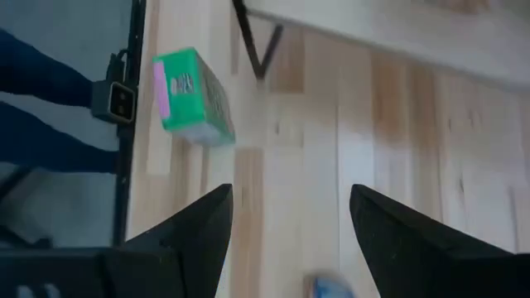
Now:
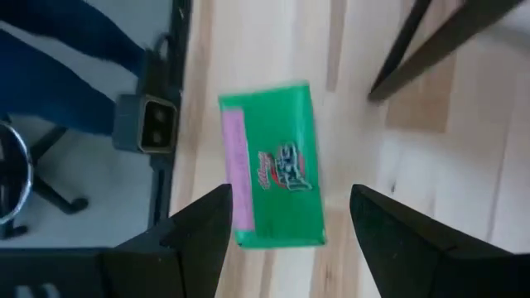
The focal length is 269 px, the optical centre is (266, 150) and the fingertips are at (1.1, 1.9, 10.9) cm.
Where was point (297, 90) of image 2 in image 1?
[189, 52]
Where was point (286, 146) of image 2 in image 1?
[184, 74]
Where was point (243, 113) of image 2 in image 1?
[163, 64]
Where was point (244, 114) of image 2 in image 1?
[164, 64]
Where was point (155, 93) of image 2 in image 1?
[119, 81]
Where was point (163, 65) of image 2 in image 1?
[124, 65]
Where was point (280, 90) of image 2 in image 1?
[181, 51]
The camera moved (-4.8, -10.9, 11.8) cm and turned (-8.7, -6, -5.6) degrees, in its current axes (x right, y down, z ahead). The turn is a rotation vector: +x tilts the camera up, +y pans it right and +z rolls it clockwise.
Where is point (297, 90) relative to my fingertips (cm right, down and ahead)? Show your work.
Match in image 1: (189, 52)
Lens distortion: small
Without the rotation = (189, 52) rotated by (8.7, 6, 5.6) degrees = (227, -1)
Disparity in y = -1 - 90 = -91 px
Pixels from centre = -1 - 150 = -151 px
Depth = (focal length * move down - pixels from centre * move ahead) / disparity = (269 * (-10.9) - (-151) * 11.8) / (-91) = (-2932.1 - (-1781.8)) / (-91) = -1150.3 / (-91) = 12.6 cm
Right of the camera = (x - centre x) * depth / focal length = (297 - 266) * 12.6 / 269 = 1.5 cm
Down from the camera = (y - centre y) * depth / focal length = (90 - 150) * 12.6 / 269 = -2.8 cm
Offset = (right, down, depth) - fingertips = (1.5, -2.8, 12.6) - (1.1, 1.9, 10.9) = (0.4, -4.7, 1.7) cm
Between the fingers? no
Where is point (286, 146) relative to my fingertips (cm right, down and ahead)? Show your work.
Match in image 1: (184, 74)
Lens distortion: small
Without the rotation = (184, 74) rotated by (8.7, 6, 5.6) degrees = (220, 23)
Disparity in y = 23 - 146 = -123 px
Pixels from centre = 23 - 150 = -127 px
Depth = (focal length * move down - pixels from centre * move ahead) / disparity = (269 * (-10.9) - (-127) * 11.8) / (-123) = (-2932.1 - (-1498.6)) / (-123) = -1433.5 / (-123) = 11.7 cm
Right of the camera = (x - centre x) * depth / focal length = (286 - 266) * 11.7 / 269 = 0.9 cm
Down from the camera = (y - centre y) * depth / focal length = (146 - 150) * 11.7 / 269 = -0.2 cm
Offset = (right, down, depth) - fingertips = (0.9, -0.2, 11.7) - (1.1, 1.9, 10.9) = (-0.2, -2.1, 0.8) cm
Between the fingers? maybe
